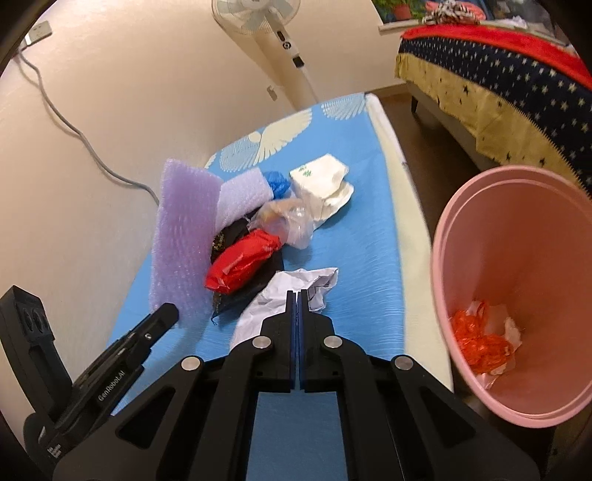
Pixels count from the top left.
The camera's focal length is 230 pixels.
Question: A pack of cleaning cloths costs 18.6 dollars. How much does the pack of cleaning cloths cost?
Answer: 18.6 dollars

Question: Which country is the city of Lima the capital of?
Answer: Peru

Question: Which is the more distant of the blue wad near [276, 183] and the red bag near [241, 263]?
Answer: the blue wad

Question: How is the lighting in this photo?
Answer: Fairly bright indoor light

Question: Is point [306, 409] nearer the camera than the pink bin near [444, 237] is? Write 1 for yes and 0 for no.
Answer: 1

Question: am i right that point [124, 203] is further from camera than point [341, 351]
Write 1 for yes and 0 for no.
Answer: 1

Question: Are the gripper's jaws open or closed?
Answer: The gripper's jaws look closed, with the two fingers together.

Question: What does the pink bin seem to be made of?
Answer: Plastic

